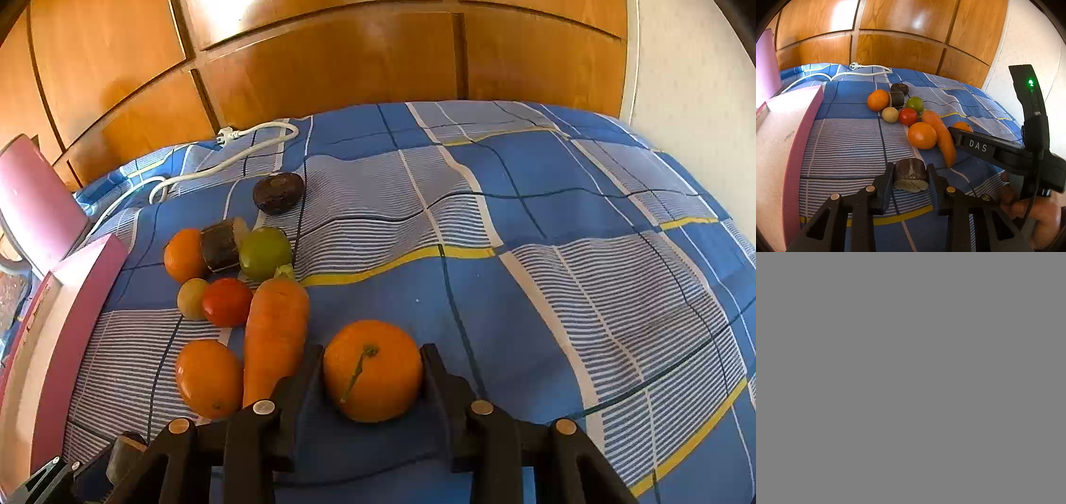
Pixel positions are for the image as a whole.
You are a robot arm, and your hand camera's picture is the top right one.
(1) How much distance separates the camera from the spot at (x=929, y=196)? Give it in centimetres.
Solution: 10.9
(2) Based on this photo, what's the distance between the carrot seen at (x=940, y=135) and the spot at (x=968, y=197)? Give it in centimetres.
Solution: 10.1
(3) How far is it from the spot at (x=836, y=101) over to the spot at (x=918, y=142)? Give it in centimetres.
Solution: 17.9
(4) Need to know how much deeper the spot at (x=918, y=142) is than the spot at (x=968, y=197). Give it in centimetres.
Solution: 7.9
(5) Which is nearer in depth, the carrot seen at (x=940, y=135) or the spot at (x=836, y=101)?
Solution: carrot seen at (x=940, y=135)
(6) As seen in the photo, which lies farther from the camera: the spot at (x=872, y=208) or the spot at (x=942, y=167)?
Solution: spot at (x=942, y=167)
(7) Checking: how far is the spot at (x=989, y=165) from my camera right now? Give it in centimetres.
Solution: 15.7
